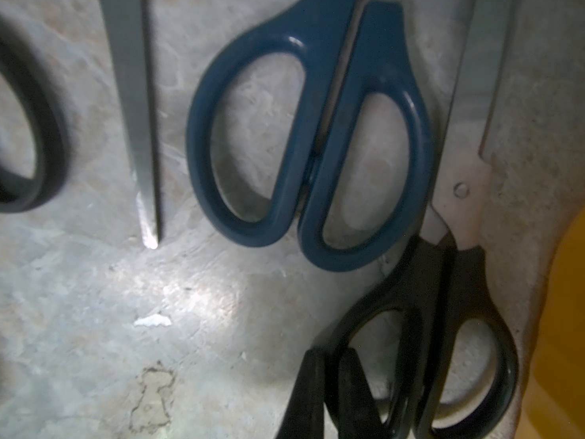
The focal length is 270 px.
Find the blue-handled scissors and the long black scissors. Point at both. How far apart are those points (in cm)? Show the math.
Blue-handled scissors: pixel (308, 31), depth ≈ 7.0 cm
Long black scissors: pixel (434, 287), depth ≈ 8.9 cm
Offset in the image plane ≈ 7.9 cm
Depth offset = 8.9 - 7.0 = 1.9 cm
Distance = √(offset in the image plane² + depth offset²) = √(7.9² + 1.9²) = 8.1 cm
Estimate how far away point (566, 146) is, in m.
0.09
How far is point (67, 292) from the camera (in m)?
0.09
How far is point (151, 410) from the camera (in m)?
0.10
